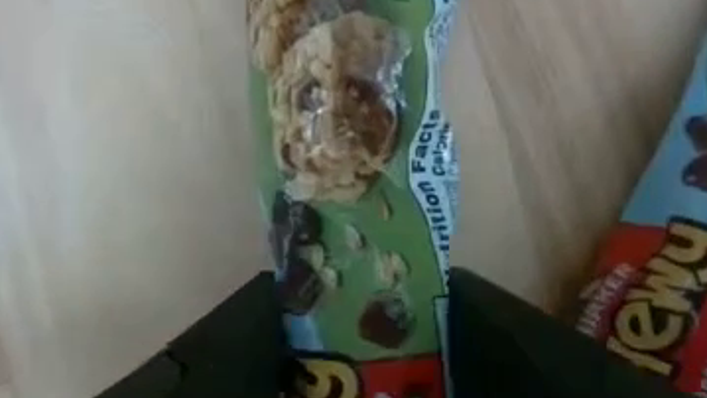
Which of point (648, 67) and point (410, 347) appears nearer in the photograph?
point (410, 347)

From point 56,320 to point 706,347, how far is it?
0.326ft

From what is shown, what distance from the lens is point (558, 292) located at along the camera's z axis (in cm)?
11.9

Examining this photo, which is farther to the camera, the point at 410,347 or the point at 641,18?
the point at 641,18

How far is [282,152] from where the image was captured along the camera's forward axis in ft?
0.283

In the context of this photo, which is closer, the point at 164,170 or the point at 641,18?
the point at 164,170

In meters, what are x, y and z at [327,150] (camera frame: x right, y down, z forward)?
(-0.004, -0.006, 0.085)

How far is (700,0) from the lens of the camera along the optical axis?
0.414 ft

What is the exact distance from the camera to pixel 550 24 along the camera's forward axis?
4.68 inches

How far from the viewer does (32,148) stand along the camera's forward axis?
97mm

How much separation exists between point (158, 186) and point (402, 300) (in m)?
0.044

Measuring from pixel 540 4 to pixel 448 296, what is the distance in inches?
2.28

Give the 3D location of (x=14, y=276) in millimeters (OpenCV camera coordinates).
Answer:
(-54, 12, 96)

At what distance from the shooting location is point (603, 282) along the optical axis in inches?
4.26

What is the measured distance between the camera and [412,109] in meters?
0.088

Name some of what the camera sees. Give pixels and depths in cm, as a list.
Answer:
- green-wrapped granola bar (357,101): 8.6 cm

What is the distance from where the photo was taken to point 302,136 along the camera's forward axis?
8.5 centimetres

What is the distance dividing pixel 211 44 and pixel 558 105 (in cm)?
6.3
